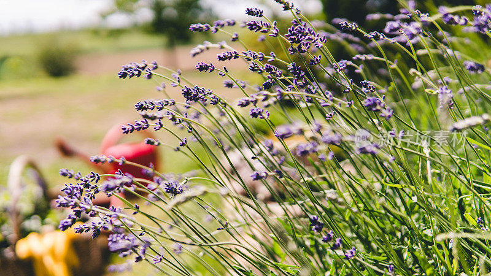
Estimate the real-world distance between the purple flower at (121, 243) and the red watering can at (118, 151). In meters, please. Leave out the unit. 1.00
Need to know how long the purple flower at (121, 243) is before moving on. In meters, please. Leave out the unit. 0.05
